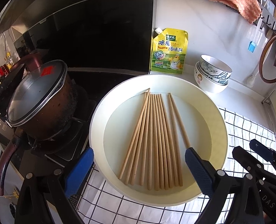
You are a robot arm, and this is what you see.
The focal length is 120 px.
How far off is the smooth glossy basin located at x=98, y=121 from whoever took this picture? 229 millimetres.
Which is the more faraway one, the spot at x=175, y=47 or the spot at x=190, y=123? The spot at x=175, y=47.
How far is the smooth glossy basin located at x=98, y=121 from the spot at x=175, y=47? 351 millimetres.
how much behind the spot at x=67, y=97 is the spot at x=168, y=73 211 millimetres.
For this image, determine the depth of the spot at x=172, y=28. 309 millimetres.
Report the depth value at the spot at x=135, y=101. 307 millimetres.
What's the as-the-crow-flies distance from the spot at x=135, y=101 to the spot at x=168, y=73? 204 millimetres.
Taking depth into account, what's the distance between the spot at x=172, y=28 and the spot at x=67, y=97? 381 millimetres.
